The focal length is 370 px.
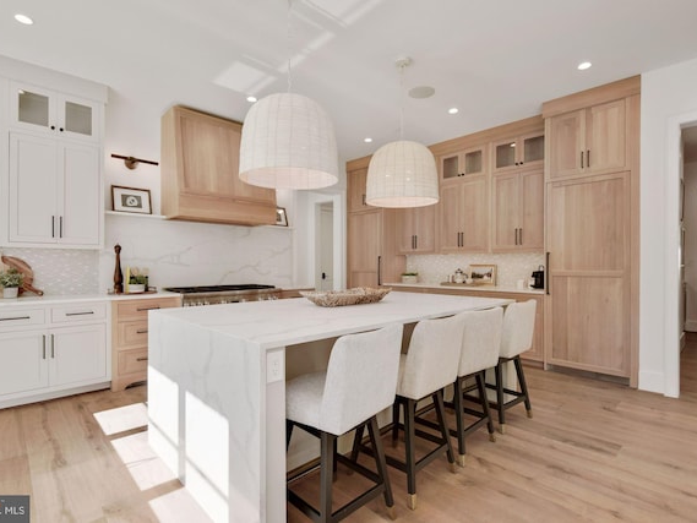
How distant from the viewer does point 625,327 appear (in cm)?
356

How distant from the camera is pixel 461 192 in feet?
16.6

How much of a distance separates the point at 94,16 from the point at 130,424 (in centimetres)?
284

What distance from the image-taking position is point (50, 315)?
3012 mm

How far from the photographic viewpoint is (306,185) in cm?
252

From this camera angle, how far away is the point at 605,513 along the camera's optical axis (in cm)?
178

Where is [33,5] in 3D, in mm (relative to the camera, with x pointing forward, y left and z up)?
(2292, 2018, 1639)

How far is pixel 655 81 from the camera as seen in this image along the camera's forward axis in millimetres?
3364

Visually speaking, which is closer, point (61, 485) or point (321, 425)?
point (321, 425)

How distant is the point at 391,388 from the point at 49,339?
9.88 ft

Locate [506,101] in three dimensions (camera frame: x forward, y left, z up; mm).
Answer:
(3879, -1634, 1666)

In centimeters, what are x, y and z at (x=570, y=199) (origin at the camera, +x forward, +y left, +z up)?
(388, -228, 65)

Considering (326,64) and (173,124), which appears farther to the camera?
(173,124)

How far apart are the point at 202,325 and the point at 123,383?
2.29 meters

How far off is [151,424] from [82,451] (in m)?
0.44

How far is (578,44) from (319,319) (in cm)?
291

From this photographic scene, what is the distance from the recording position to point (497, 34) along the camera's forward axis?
2.73 meters

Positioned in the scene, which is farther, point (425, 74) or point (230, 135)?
point (230, 135)

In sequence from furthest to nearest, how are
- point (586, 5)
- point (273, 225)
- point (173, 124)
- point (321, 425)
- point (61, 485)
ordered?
1. point (273, 225)
2. point (173, 124)
3. point (586, 5)
4. point (61, 485)
5. point (321, 425)

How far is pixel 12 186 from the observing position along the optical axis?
3023mm

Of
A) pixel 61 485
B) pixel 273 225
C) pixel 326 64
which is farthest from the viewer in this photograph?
pixel 273 225

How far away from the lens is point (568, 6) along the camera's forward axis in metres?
2.45

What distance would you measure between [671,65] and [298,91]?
10.8 ft
